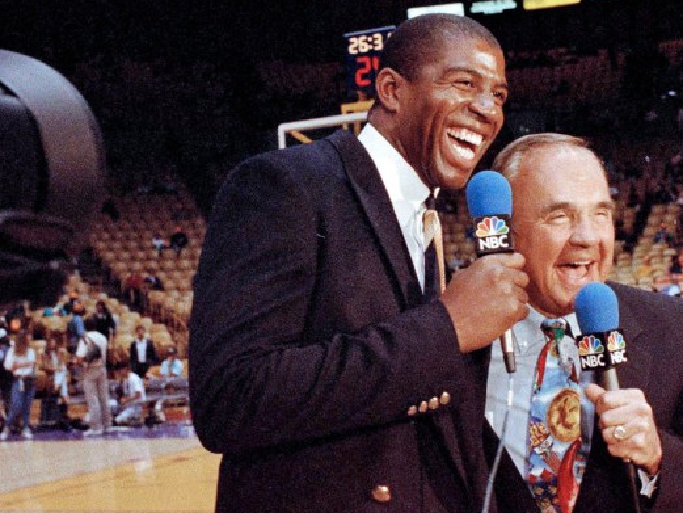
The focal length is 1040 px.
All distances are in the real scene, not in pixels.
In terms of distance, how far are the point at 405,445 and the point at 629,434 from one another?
34 centimetres

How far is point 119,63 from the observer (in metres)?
21.2

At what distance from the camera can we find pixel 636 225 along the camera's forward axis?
19.3 meters

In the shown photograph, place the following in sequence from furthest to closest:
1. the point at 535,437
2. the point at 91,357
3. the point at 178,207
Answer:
the point at 178,207 → the point at 91,357 → the point at 535,437

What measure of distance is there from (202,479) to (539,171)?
7182 millimetres

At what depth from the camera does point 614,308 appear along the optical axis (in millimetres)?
1594

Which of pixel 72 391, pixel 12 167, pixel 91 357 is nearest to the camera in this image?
pixel 12 167

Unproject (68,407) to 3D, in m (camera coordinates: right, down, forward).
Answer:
(-3.81, 2.11, 14.71)

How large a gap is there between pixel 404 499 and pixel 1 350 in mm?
12923

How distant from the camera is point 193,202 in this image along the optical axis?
20.8 meters

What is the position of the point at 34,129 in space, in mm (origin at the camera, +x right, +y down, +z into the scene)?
(-266, -110, 914)

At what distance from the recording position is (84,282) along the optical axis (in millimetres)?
17744

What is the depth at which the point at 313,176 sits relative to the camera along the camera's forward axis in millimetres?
1543

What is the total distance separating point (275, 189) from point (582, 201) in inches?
25.0

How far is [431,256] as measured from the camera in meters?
1.62

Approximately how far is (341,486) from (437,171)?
20.3 inches

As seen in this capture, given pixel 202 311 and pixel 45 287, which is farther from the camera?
pixel 202 311

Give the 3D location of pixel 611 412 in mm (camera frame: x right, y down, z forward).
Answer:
(395, 228, 1514)

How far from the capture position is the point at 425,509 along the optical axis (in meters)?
1.47

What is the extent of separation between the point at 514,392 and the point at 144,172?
19977mm

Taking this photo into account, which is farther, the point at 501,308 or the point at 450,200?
the point at 450,200

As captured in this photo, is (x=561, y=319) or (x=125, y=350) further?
(x=125, y=350)

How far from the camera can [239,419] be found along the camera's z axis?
54.5 inches
